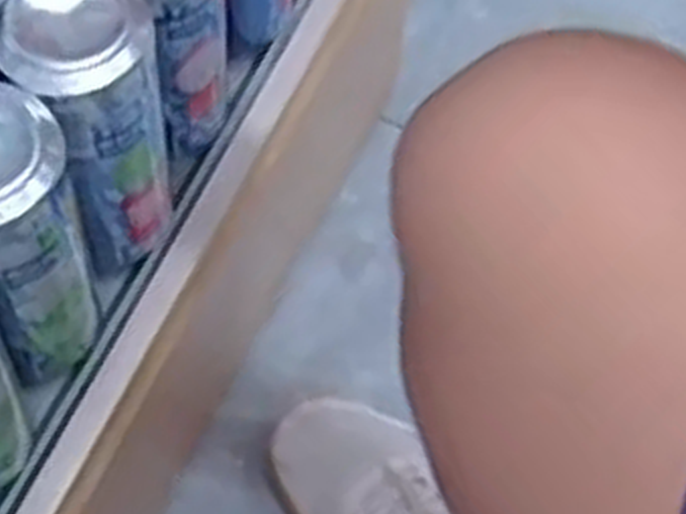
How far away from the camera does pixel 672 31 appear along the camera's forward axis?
120.1cm

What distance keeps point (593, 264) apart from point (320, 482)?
495mm

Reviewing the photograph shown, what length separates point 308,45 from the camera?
29.14 inches

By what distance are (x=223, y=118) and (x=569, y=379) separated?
0.349m

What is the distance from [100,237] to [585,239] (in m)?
0.302

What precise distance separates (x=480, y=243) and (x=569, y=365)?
0.047 metres

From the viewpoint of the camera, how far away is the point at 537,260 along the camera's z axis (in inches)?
16.19

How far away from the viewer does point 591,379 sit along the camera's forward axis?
406 mm

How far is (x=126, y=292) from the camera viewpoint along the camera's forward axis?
2.183ft

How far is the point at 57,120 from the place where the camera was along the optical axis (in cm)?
53.0

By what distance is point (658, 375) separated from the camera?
0.399m

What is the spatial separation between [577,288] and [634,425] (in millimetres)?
45

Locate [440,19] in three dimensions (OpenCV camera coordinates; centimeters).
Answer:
(8.1, -19.8, 113.4)

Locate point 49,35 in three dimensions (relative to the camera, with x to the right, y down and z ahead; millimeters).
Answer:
(-117, -88, 529)

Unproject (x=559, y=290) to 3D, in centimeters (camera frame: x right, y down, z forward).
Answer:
(6.6, 1.0, 40.8)

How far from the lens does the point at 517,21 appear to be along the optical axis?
1173mm

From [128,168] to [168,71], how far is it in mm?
57

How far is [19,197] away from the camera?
51.9cm
